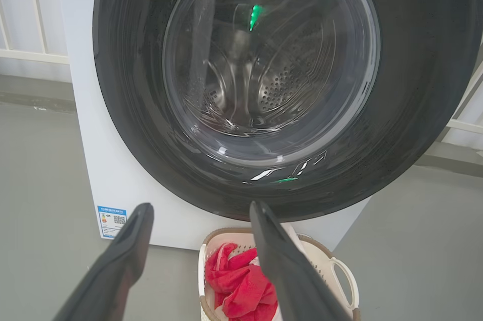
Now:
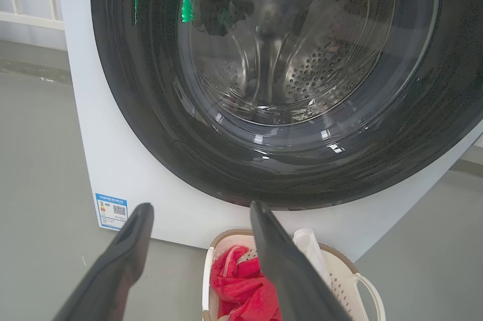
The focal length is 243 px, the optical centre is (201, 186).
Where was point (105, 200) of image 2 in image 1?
[106, 212]
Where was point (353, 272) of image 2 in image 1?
[329, 257]
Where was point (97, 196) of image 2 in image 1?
[99, 208]
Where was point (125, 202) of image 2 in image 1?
[124, 212]
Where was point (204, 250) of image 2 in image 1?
[196, 251]
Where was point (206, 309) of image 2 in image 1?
[202, 295]
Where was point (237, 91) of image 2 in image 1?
[217, 109]
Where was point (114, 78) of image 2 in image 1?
[113, 105]
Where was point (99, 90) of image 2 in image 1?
[99, 115]
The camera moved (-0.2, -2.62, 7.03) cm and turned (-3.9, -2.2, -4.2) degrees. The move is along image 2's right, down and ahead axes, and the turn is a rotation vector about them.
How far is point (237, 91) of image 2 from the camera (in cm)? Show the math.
In image 1: (217, 109)
Lens distortion: small
Corrected for the turn = (217, 109) rotated by (3.9, 2.2, 4.2) degrees = (233, 92)
Shift in x = 233 - 237 = -4 px, too small to triangulate
Depth by eye: about 38.2 cm
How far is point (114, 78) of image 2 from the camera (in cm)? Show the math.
In image 1: (113, 105)
Lens distortion: small
Corrected for the turn = (113, 105) rotated by (3.9, 2.2, 4.2) degrees = (128, 81)
Shift in x = 128 - 114 = 14 px
Pixels from centre = 128 - 201 = -73 px
Depth = (focal length * move right - pixels from centre * move ahead) / shift = (243 * (-0.2) - (-73) * 7.03) / 14 = (-48.6 - (-513.19)) / 14 = 464.59 / 14 = 33.2 cm
